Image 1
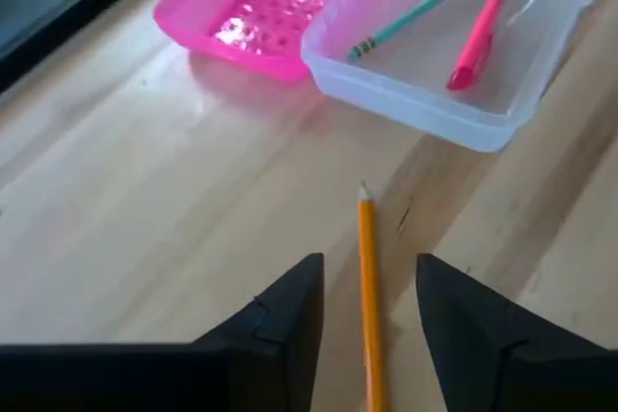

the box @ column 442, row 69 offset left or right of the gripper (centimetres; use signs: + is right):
6
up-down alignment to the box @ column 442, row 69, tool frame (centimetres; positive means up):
6
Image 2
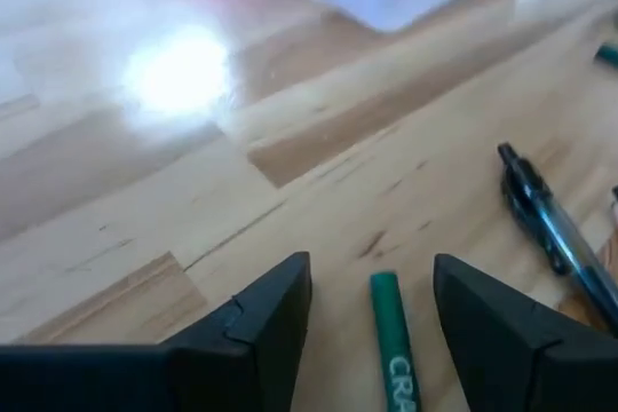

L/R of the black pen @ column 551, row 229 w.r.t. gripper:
right
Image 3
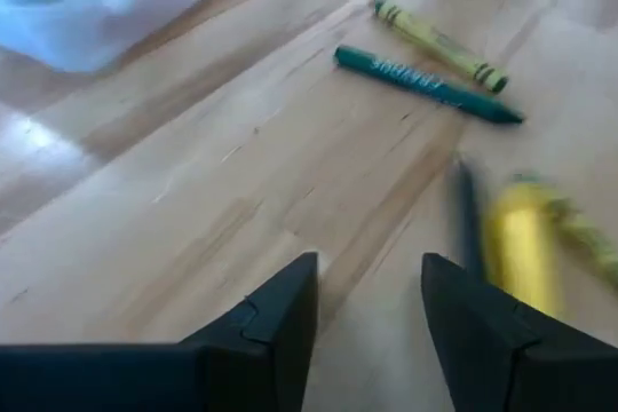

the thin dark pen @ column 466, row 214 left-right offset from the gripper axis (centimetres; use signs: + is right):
3
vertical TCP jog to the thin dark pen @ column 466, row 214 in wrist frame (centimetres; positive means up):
1
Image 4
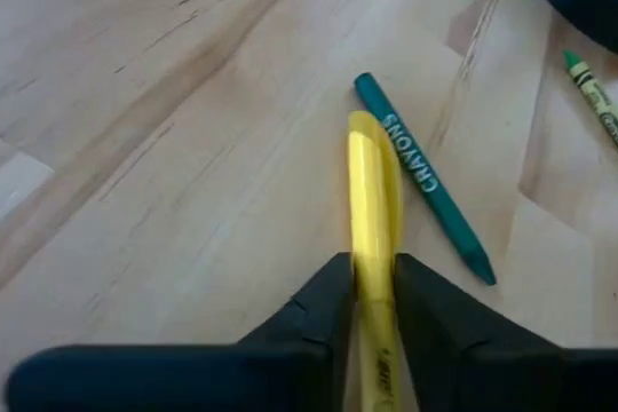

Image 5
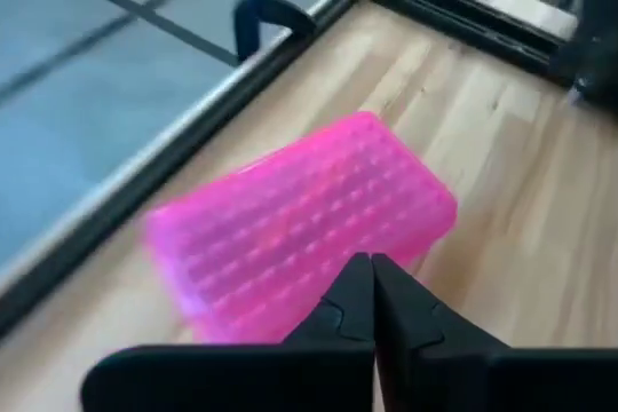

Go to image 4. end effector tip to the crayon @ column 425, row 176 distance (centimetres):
4
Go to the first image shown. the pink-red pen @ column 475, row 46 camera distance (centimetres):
24
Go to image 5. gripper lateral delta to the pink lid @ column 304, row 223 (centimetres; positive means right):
-3
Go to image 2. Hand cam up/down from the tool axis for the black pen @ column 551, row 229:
up
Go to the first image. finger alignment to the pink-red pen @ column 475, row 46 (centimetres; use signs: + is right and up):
[8, 7]
